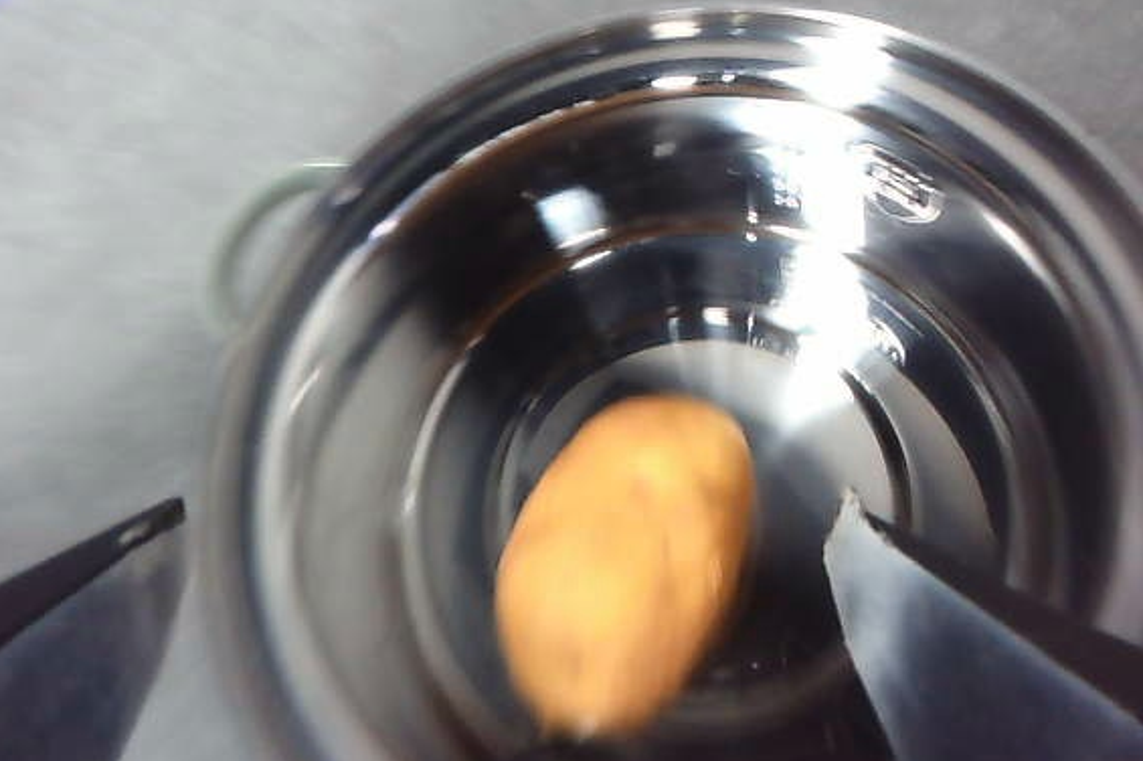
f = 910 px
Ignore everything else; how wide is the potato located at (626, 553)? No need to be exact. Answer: 6cm.
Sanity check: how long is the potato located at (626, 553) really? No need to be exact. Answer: 9cm.
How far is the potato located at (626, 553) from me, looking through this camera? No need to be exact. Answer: 23cm.
